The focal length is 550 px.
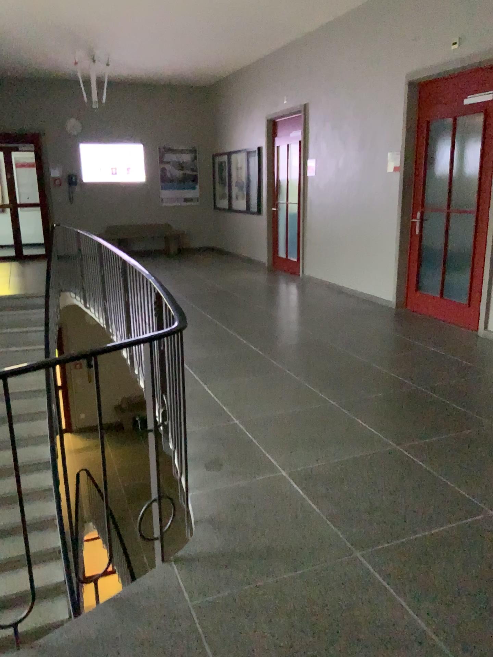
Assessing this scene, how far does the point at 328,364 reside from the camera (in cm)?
432

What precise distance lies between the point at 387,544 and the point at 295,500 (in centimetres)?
48

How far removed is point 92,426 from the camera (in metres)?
1.80

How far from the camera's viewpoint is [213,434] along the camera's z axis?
322 cm

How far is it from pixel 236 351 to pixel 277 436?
1619 mm

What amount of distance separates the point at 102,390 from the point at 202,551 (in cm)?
84

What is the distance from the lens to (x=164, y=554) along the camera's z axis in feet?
6.98

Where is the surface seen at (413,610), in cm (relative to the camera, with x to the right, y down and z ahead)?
(57, 98, 185)

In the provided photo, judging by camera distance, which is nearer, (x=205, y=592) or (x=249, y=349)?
(x=205, y=592)

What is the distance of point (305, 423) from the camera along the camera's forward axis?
3316 mm

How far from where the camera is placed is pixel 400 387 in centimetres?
383

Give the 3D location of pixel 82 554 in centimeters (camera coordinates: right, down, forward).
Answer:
(-56, 80, 187)

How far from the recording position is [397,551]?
2.15 metres

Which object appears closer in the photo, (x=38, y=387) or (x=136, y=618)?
(x=38, y=387)

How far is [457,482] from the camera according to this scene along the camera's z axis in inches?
103

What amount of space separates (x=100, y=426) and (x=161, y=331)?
1.37 ft

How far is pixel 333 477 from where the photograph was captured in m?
2.70

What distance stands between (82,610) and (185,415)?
153 cm

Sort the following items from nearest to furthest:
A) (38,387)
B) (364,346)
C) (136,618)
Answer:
(38,387)
(136,618)
(364,346)

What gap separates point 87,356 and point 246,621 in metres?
1.03

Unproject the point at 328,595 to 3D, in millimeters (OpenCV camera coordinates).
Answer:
(294, 970, 1935)

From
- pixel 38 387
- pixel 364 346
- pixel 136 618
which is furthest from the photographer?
pixel 364 346
